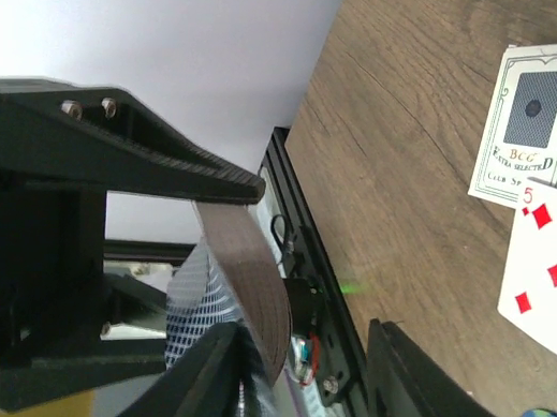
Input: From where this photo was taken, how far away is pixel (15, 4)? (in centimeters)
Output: 48.6 centimeters from the camera.
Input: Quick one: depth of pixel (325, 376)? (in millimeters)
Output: About 425 millimeters.
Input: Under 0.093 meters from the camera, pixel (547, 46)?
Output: no
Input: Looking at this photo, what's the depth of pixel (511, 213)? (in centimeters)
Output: It's 24.9 centimeters away.
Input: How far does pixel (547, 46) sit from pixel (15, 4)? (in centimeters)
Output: Estimated: 54.6 centimeters.
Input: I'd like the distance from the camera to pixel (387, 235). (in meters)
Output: The camera is 0.365 meters from pixel (387, 235).
